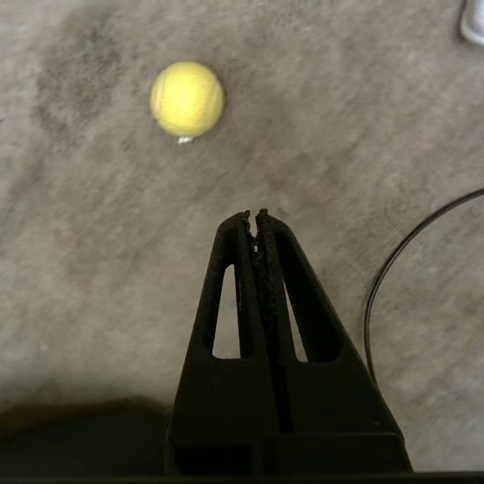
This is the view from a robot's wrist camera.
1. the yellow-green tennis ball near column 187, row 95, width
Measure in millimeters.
About 64 mm.
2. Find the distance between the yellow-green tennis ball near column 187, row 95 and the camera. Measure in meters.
About 0.369 m from the camera.
